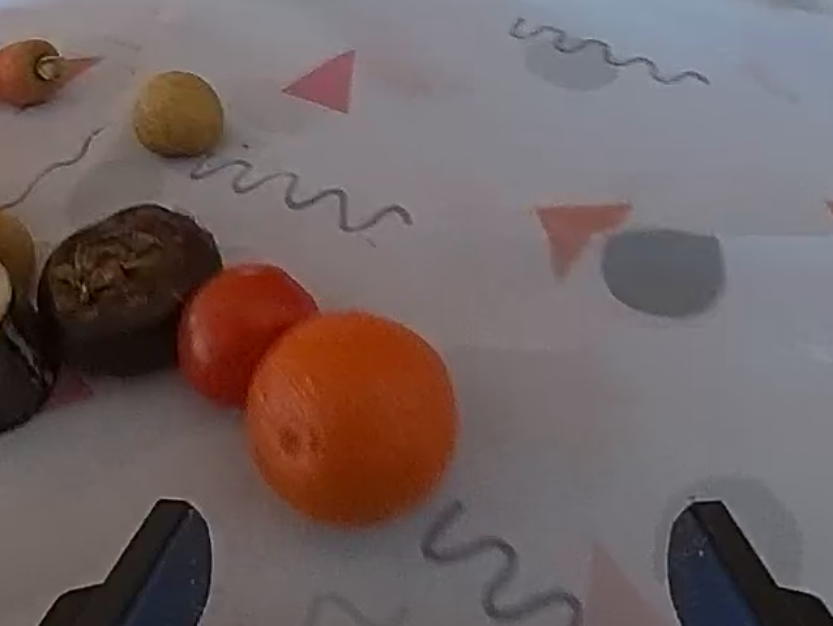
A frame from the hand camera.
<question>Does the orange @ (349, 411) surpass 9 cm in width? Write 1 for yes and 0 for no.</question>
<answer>0</answer>
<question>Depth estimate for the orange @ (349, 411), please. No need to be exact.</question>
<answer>about 13 cm</answer>
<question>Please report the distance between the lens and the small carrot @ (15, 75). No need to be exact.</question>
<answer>about 23 cm</answer>
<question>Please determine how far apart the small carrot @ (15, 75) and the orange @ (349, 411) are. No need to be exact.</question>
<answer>about 18 cm</answer>
